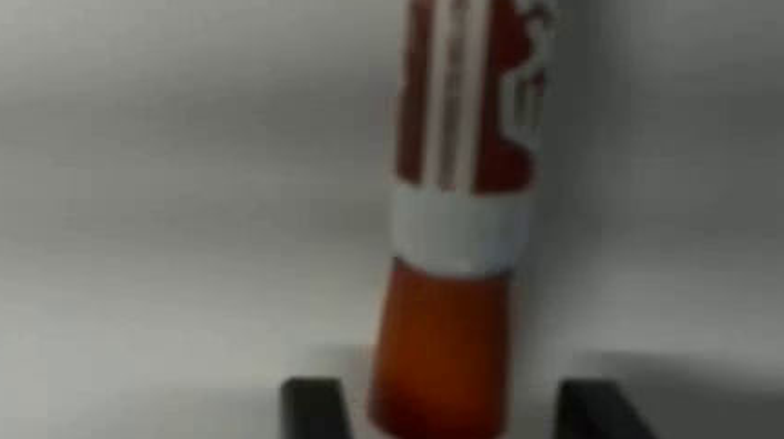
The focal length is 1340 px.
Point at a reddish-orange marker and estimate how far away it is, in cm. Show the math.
Pixel: (476, 24)
Opposite edges: (403, 50), (553, 67)
Apparent span = √((553 − 403)² + (67 − 50)²) = 151 px
Physical span ≈ 1.7 cm
Depth = focal length × physical span / apparent span = 1340 × 1.7 / 151 = 15.1 cm
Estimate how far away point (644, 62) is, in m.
0.17
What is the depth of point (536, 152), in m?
0.16
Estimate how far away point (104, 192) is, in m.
0.18
